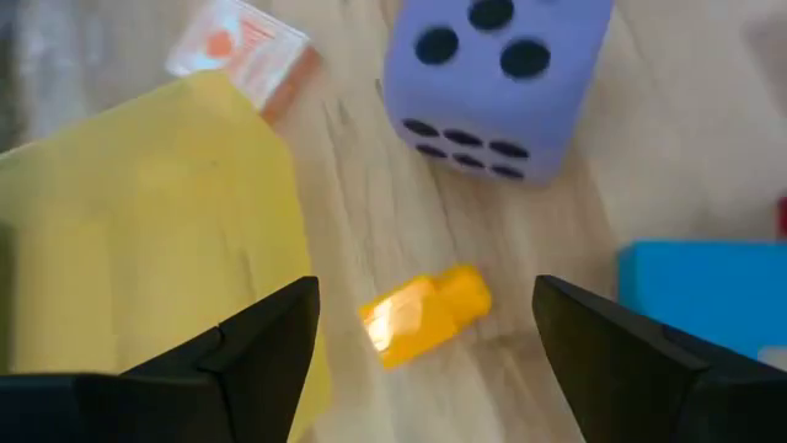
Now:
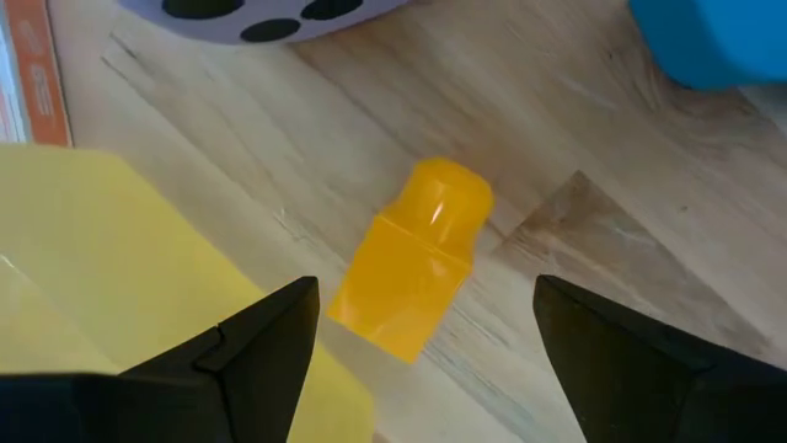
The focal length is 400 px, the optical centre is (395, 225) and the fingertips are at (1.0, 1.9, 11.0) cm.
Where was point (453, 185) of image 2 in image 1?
[472, 282]
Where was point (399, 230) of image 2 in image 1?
[429, 289]
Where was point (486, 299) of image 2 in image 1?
[448, 372]
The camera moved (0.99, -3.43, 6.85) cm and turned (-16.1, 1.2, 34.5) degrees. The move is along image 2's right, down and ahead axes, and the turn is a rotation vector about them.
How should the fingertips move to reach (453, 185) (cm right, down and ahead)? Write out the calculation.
In image 1: (472, 282)
Lens distortion: small
Without the rotation = (472, 282) rotated by (16.1, -1.2, -34.5) degrees = (451, 124)
Shift in y = 124 - 185 = -61 px
Pixels from centre = 124 - 225 = -101 px
Depth = (focal length * move down - pixels from centre * move ahead) / shift = (400 * (-3.43) - (-101) * 6.85) / (-61) = (-1372 - (-691.85)) / (-61) = -680.15 / (-61) = 11.2 cm
Right of the camera = (x - centre x) * depth / focal length = (453 - 395) * 11.2 / 400 = 1.6 cm
Down from the camera = (y - centre y) * depth / focal length = (185 - 225) * 11.2 / 400 = -1.1 cm
From the fingertips = (right, down, depth) - fingertips = (1.6, -1.1, 11.2) - (1.0, 1.9, 11.0) = (0.6, -3.0, 0.2) cm
Would closing now pinch that exact spot? no
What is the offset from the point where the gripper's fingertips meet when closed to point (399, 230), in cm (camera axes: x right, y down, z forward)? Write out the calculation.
In image 1: (429, 289)
Lens distortion: small
Without the rotation = (429, 289) rotated by (16.1, -1.2, -34.5) degrees = (418, 154)
Shift in y = 154 - 230 = -76 px
Pixels from centre = 154 - 225 = -71 px
Depth = (focal length * move down - pixels from centre * move ahead) / shift = (400 * (-3.43) - (-71) * 6.85) / (-76) = (-1372 - (-486.35)) / (-76) = -885.65 / (-76) = 11.7 cm
Right of the camera = (x - centre x) * depth / focal length = (399 - 395) * 11.7 / 400 = 0.1 cm
Down from the camera = (y - centre y) * depth / focal length = (230 - 225) * 11.7 / 400 = 0.1 cm
From the fingertips = (right, down, depth) - fingertips = (0.1, 0.1, 11.7) - (1.0, 1.9, 11.0) = (-0.9, -1.8, 0.7) cm
Would closing now pinch that exact spot? maybe
